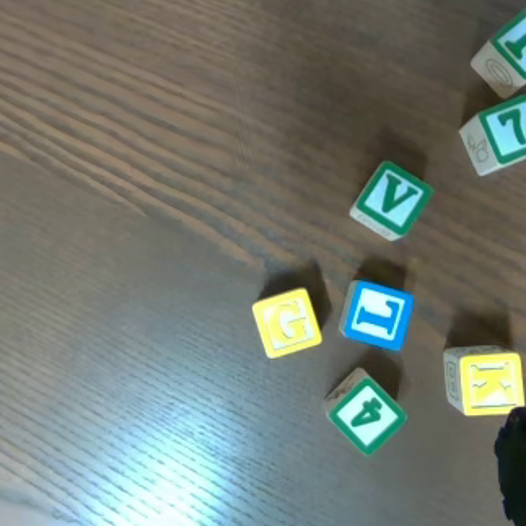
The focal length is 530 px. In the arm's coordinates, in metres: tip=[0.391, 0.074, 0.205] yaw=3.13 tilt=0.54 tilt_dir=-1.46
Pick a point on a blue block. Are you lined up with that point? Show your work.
Blue block: pixel (376, 310)
Going straight down, the gripper lands at: (260, 344)
Offset right in the image ≈ 0.060 m
Offset up in the image ≈ 0.020 m
Image right, in the arm's axes = (cos(yaw), sin(yaw)) = (cos(3.13), sin(3.13)) = (-1.000, 0.012)
Image up, in the arm's axes = (-sin(yaw), cos(yaw)) = (-0.012, -1.000)
Move = offset right × image right + offset up × image up = 0.060 × (-1.000, 0.012) + 0.020 × (-0.012, -1.000) = (-0.060, -0.019) m
Goal = tip + move = (0.391, 0.074) + (-0.060, -0.019) = (0.331, 0.055) m
Distance to move = √((-0.060)² + (-0.019)²) = 0.063 m
Lined up (within 0.02 m)? 0.063 ≥ 0.02, so no
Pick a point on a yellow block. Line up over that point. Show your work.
Yellow block: pixel (284, 311)
Going straight down, the gripper lands at: (260, 344)
Offset right in the image ≈ 0.012 m
Offset up in the image ≈ 0.018 m
Image right, in the arm's axes = (cos(yaw), sin(yaw)) = (cos(3.13), sin(3.13)) = (-1.000, 0.012)
Image up, in the arm's axes = (-sin(yaw), cos(yaw)) = (-0.012, -1.000)
Move = offset right × image right + offset up × image up = 0.012 × (-1.000, 0.012) + 0.018 × (-0.012, -1.000) = (-0.012, -0.018) m
Goal = tip + move = (0.391, 0.074) + (-0.012, -0.018) = (0.379, 0.056) m
Distance to move = √((-0.012)² + (-0.018)²) = 0.022 m
Lined up already (within 0.02 m)? 0.022 ≥ 0.02, so no
